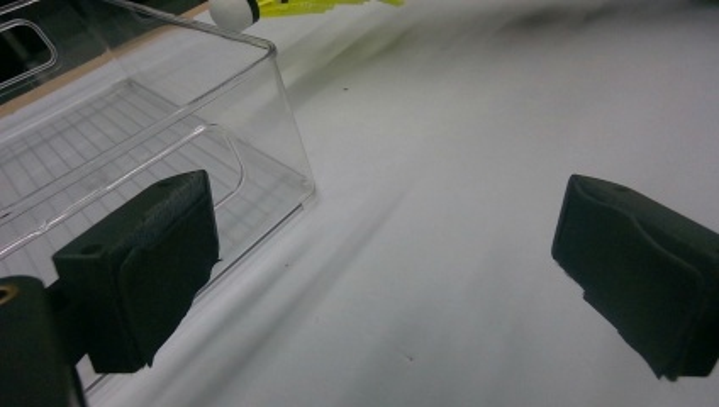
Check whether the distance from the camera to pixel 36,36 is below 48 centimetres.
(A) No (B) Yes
B
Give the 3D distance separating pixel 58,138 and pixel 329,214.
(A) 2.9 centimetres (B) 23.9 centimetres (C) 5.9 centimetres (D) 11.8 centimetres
B
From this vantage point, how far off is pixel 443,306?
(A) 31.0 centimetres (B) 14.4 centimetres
B
